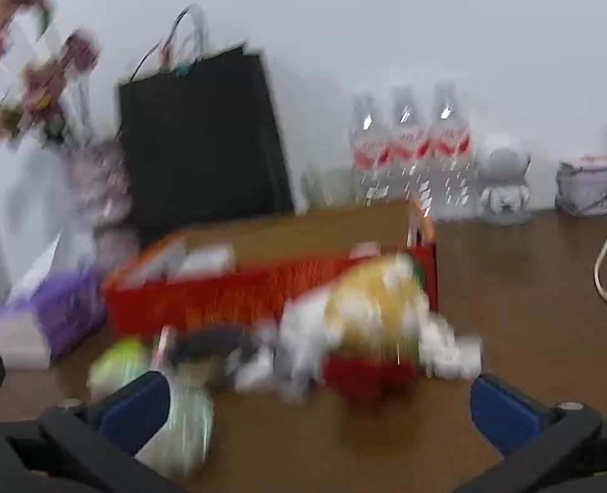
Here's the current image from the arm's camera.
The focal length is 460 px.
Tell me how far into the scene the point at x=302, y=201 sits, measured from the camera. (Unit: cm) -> 78.1 cm.
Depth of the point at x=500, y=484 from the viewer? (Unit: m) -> 0.060 m.
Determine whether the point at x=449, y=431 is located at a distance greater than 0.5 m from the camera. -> No.
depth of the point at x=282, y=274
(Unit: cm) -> 41.5 cm.
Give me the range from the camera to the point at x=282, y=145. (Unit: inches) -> 29.2 in.
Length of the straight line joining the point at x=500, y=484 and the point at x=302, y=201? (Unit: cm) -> 73.1 cm.
